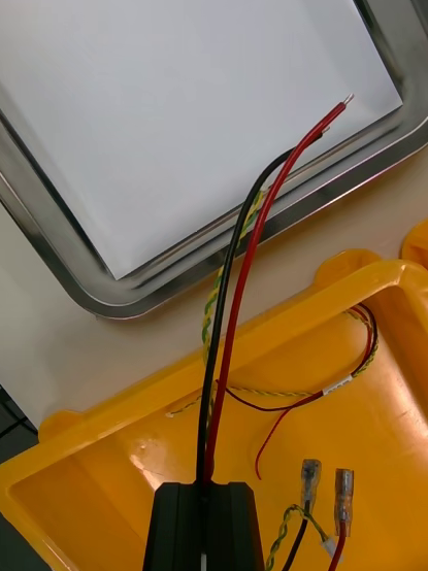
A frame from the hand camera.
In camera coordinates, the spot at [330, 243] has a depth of 27 cm.
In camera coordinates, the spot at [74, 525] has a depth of 29 cm.
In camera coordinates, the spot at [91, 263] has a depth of 27 cm.
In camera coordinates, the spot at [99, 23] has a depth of 24 cm.
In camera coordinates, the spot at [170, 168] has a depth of 26 cm.
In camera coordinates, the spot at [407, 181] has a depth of 26 cm.
